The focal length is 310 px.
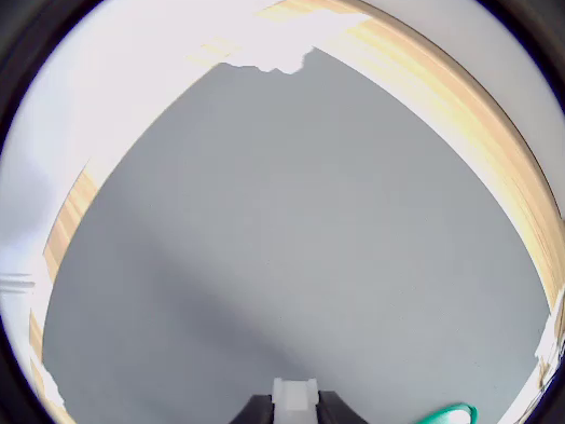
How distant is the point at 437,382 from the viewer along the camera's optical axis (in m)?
0.12

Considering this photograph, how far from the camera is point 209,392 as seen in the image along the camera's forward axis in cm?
12.7

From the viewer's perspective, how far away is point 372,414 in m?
0.12

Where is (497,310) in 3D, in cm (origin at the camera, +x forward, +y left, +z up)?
(13.1, -13.7, -5.9)

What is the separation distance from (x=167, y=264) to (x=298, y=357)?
0.08m

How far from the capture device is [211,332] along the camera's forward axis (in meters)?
0.13

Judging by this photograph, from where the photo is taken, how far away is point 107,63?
169mm

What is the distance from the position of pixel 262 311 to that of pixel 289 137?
85 millimetres

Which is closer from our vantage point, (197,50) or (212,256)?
(212,256)

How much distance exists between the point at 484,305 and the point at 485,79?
0.18 metres

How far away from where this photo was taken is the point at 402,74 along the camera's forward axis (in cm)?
16.1

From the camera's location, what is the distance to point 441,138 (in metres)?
0.15

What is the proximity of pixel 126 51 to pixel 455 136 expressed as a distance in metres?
0.26

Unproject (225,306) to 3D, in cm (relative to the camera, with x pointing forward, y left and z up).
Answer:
(13.6, 2.7, -4.4)

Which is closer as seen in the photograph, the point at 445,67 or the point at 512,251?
the point at 512,251

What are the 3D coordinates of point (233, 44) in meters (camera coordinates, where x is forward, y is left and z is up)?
(0.165, 0.033, 0.113)

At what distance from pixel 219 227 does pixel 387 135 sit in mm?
99

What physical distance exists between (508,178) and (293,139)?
15.4 centimetres

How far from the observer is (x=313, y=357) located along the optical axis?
0.428 feet

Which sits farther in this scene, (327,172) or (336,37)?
(336,37)

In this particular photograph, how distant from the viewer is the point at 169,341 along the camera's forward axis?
0.13 meters
